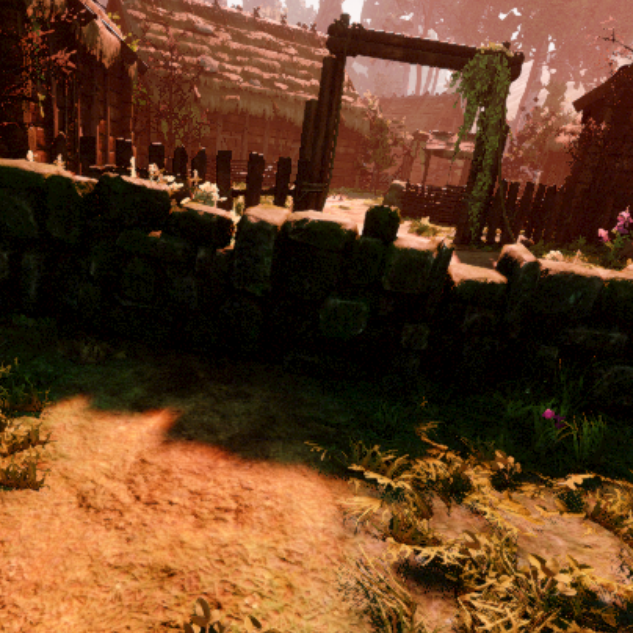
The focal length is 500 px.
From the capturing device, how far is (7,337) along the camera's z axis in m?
3.10

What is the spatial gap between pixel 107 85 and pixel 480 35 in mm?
68434

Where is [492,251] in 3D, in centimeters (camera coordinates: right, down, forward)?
(354, -128, 1099)

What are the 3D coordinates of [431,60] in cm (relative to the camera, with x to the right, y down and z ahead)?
(203, -466, 1001)

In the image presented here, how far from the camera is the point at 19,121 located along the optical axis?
23.3ft

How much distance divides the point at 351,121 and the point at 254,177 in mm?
19388

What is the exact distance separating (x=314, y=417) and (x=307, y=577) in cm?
112

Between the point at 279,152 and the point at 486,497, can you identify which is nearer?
the point at 486,497

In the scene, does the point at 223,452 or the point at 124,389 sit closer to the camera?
the point at 223,452

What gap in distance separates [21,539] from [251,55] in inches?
1053

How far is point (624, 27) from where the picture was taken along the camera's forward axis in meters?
61.2

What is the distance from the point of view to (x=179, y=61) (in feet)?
72.0

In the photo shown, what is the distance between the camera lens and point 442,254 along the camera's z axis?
3.21 m

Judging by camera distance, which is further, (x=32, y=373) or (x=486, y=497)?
(x=32, y=373)

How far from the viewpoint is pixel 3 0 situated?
667 centimetres

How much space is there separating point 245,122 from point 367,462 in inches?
929

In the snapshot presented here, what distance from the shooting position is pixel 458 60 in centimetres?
1018

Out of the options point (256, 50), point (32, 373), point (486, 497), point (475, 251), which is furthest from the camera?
point (256, 50)

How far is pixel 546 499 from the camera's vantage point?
247cm

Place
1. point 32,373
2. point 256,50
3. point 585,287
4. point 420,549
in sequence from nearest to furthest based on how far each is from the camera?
point 420,549 → point 32,373 → point 585,287 → point 256,50

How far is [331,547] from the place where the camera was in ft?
6.30

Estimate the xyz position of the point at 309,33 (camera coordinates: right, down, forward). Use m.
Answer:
(-0.61, -15.01, 28.43)

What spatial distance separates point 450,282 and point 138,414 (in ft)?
6.86
